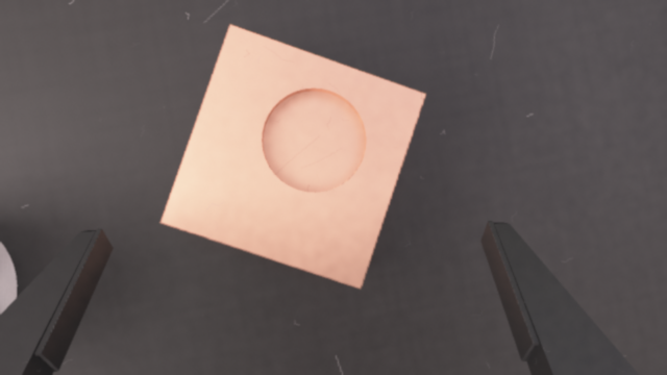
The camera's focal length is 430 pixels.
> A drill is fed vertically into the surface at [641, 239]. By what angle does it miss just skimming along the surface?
Approx. 90°.
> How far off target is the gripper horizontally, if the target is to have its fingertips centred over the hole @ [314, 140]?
Approx. 30 millimetres.
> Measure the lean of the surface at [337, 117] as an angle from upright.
Approx. 90°.
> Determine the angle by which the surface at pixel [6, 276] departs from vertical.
Approx. 3°.
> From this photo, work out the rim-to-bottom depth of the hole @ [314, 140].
Approx. 4 millimetres.
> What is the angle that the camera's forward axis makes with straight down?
Approx. 3°.
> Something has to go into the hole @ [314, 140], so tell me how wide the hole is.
Approx. 35 millimetres.
